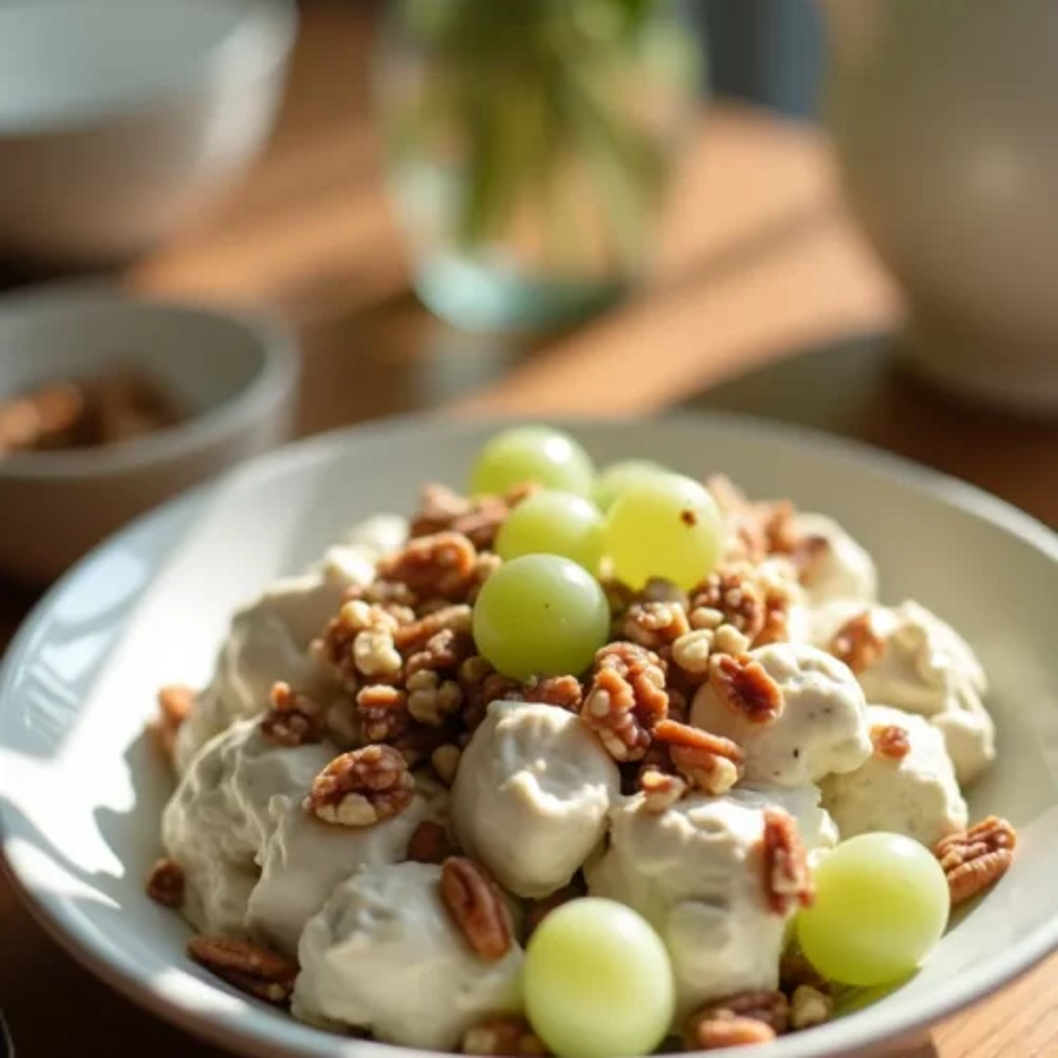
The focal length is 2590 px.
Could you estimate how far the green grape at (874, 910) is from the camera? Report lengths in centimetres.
32
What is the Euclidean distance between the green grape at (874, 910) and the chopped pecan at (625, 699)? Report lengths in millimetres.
43
